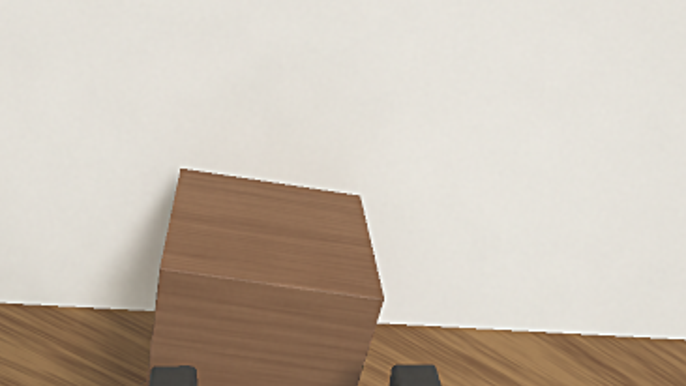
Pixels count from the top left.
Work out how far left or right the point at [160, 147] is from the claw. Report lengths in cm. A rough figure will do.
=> left: 3 cm
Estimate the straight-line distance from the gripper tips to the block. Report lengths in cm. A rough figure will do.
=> 2 cm
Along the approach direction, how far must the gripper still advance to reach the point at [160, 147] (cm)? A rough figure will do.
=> 7 cm
